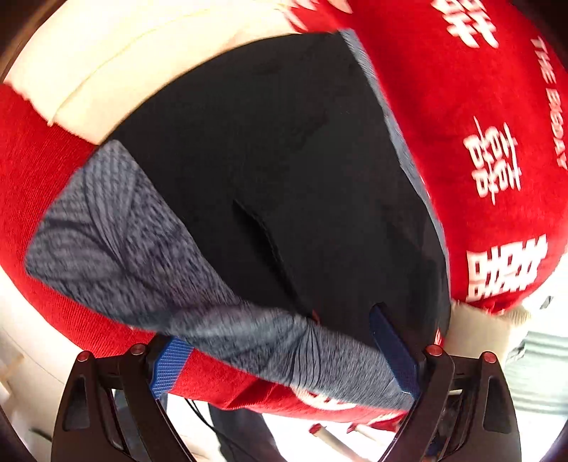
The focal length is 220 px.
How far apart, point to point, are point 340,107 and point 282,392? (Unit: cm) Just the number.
27.9
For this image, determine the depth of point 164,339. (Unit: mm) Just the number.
75
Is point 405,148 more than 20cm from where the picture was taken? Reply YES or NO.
YES.
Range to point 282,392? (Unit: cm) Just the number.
18.8
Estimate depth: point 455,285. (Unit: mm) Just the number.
610
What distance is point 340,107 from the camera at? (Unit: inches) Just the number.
6.3
